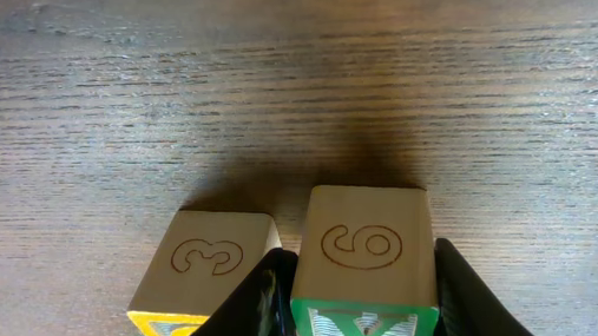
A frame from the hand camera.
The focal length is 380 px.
Input: In this frame rotated by 180 degrees, is the green block seen at <363, 263> to the right or left of the yellow block seen at <205, 272>?
Output: left
Input: If the yellow block seen at <205, 272> were exchanged with the green block seen at <363, 263>, would the yellow block seen at <205, 272> have to travel leftward in the camera's view?
Output: no
